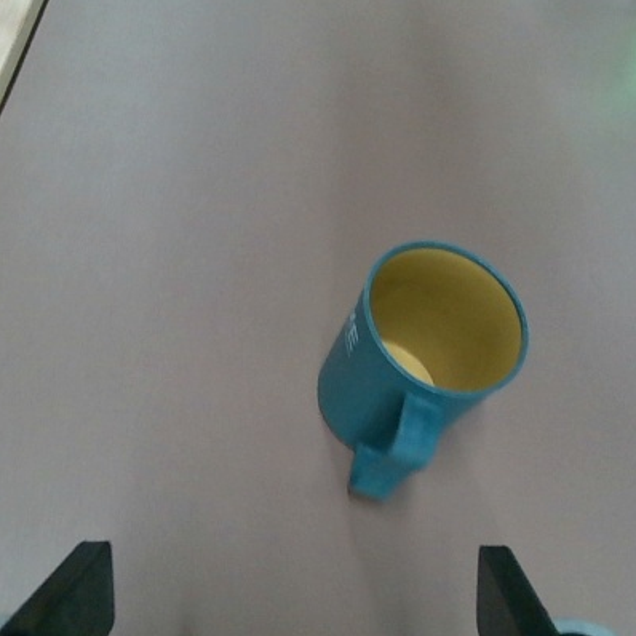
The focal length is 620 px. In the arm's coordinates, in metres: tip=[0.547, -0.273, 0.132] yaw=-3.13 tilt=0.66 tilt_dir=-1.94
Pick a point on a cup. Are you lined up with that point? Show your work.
Cup: at (435, 333)
Where the gripper would land, going straight down: (232, 606)
Error right in the picture: about 0.099 m
Error up in the picture: about 0.138 m
Picture right, in the arm's axes = (cos(yaw), sin(yaw)) = (cos(-3.13), sin(-3.13)) = (-1.000, -0.012)
Picture up, in the arm's axes = (-sin(yaw), cos(yaw)) = (0.012, -1.000)
Move = error right * picture right + error up * picture up = 0.099 * (-1.000, -0.012) + 0.138 * (0.012, -1.000) = (-0.097, -0.139) m
New position = tip + move = (0.547, -0.273) + (-0.097, -0.139) = (0.450, -0.412) m
Distance to move = sqrt((-0.097)^2 + (-0.139)^2) = 0.169 m
Lined up (within 0.02 m)? 0.169 >= 0.02, so no
